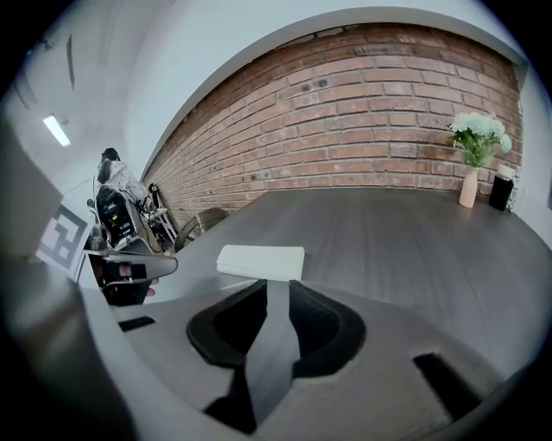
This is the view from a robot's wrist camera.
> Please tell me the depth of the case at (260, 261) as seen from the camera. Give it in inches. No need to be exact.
About 8 inches.
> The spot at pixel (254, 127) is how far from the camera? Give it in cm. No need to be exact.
About 58 centimeters.
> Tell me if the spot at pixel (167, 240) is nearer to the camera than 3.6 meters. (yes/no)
Yes.
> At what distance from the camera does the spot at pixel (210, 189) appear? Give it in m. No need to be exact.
About 1.01 meters.
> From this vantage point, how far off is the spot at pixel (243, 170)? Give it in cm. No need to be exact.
About 75 centimeters.
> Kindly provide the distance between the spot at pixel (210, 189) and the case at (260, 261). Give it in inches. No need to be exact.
About 40 inches.
